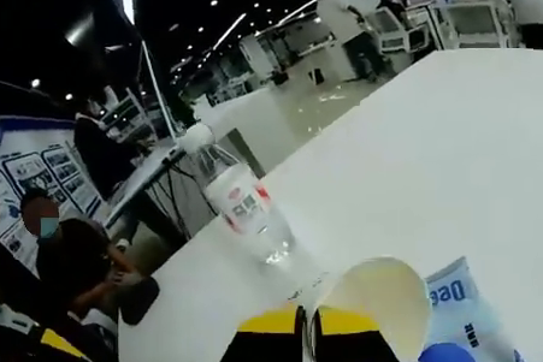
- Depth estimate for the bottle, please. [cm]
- 24.2 cm.
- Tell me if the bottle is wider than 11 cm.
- No.
